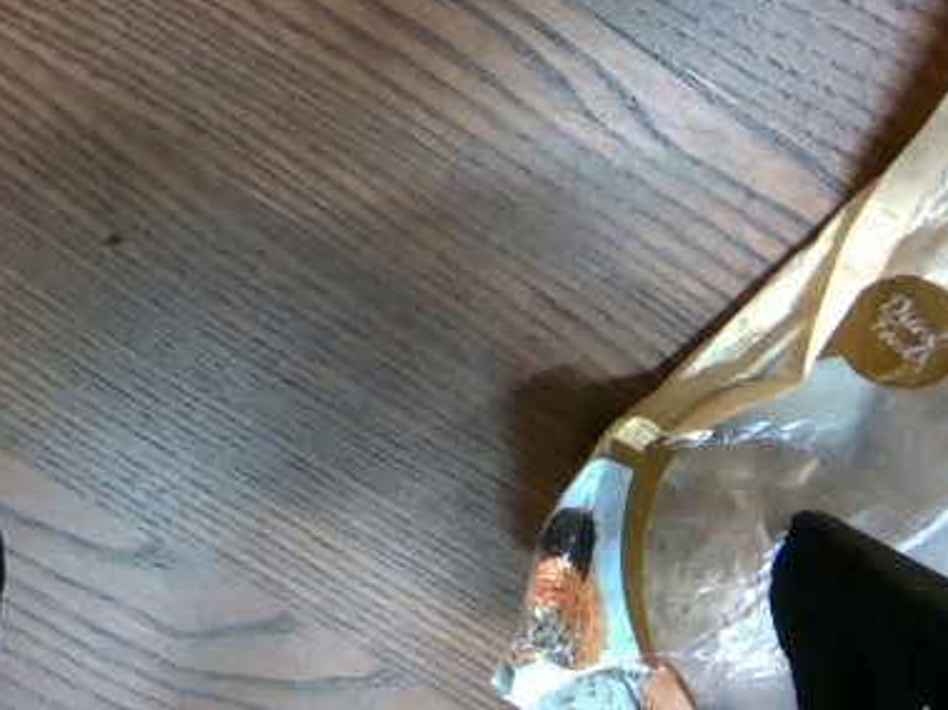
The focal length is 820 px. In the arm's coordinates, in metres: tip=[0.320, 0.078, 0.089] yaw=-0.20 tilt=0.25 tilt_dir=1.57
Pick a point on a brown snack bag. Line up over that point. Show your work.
Brown snack bag: at (921, 396)
Where the gripper would land: (396, 317)
Error right in the picture: about 0.105 m
Error up in the picture: about -0.005 m
Picture right, in the arm's axes = (cos(yaw), sin(yaw)) = (cos(-0.20), sin(-0.20)) = (0.980, -0.199)
Picture up, in the arm's axes = (-sin(yaw), cos(yaw)) = (0.199, 0.980)
Move = error right * picture right + error up * picture up = 0.105 * (0.980, -0.199) + (-0.005) * (0.199, 0.980) = (0.102, -0.026) m
Goal = tip + move = (0.320, 0.078) + (0.102, -0.026) = (0.422, 0.052) m
Distance to move = sqrt(0.102^2 + (-0.026)^2) = 0.105 m
Already lined up (within 0.02 m)? 0.105 >= 0.02, so no
